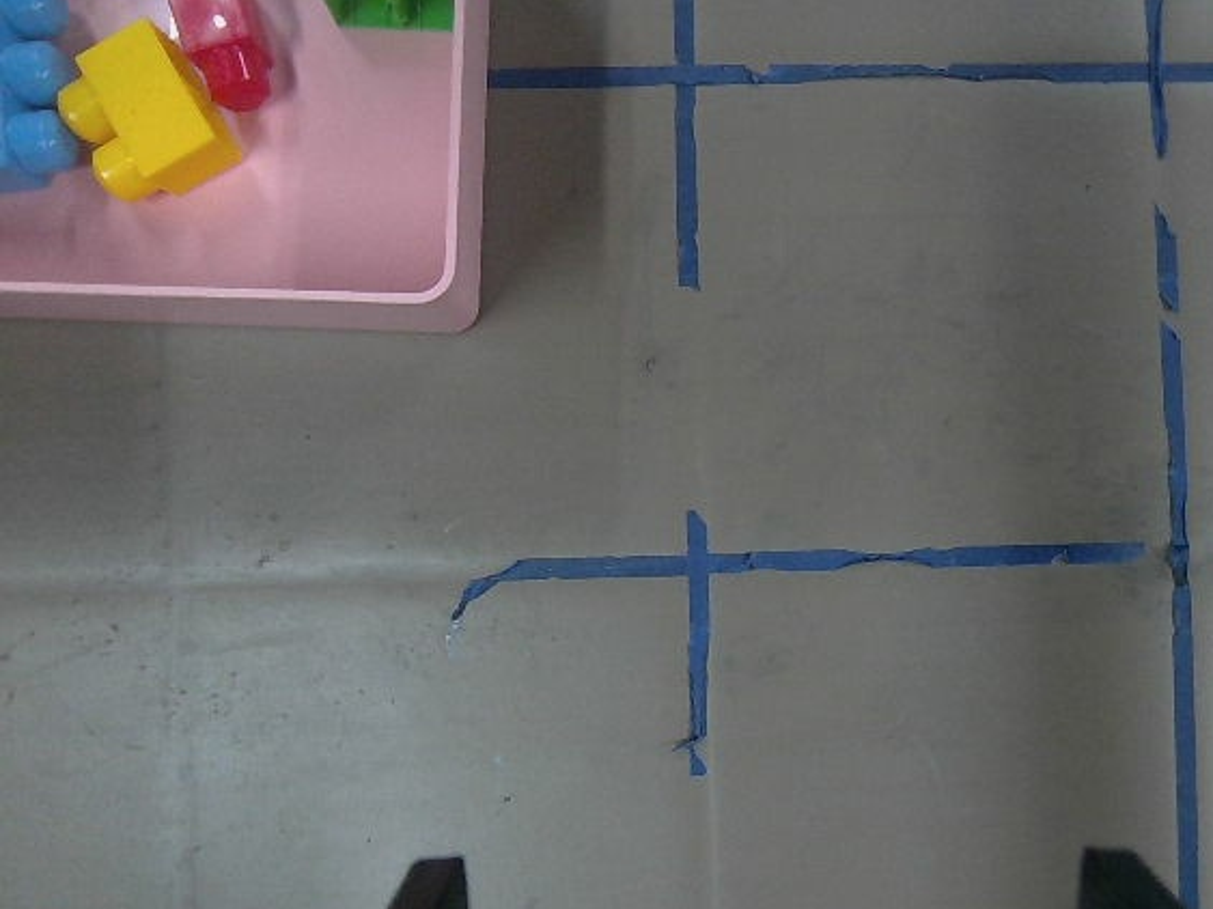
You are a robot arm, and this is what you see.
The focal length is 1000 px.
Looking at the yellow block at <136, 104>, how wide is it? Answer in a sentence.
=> A gripper closing on the yellow block at <136, 104> needs an opening of about 57 mm.
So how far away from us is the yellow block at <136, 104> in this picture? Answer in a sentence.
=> The camera sees the yellow block at <136, 104> at a depth of 445 mm.
